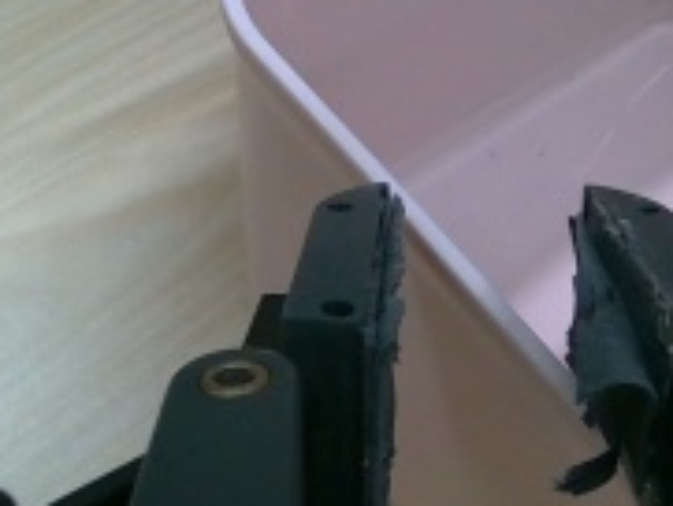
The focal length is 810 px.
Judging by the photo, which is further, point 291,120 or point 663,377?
point 291,120

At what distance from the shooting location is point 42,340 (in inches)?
8.77

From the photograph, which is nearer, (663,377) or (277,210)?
(663,377)

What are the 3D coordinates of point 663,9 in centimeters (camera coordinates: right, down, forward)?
(11.9, -8.9, 27.8)

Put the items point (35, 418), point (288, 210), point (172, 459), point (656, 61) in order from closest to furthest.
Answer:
1. point (172, 459)
2. point (288, 210)
3. point (35, 418)
4. point (656, 61)

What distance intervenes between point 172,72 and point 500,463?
19.1 centimetres

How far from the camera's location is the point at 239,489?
5.9 centimetres

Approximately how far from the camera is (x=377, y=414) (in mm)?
77

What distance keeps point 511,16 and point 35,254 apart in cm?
14.8

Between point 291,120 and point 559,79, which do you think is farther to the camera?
point 559,79

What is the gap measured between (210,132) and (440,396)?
15.8 centimetres

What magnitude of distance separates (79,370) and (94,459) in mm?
24

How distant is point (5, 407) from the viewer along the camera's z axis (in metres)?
0.214

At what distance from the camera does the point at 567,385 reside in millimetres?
84

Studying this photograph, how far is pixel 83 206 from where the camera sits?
241 mm

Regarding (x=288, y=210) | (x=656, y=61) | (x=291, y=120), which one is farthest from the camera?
(x=656, y=61)

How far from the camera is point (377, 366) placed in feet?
0.250

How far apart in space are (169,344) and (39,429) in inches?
1.48

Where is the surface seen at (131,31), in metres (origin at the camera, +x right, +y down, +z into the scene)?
(-0.067, -0.074, 0.272)

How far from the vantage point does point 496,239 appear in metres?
0.247

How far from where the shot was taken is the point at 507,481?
0.117 meters

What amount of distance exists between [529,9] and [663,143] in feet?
0.267

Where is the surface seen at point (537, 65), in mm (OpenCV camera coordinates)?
(66, -61, 255)
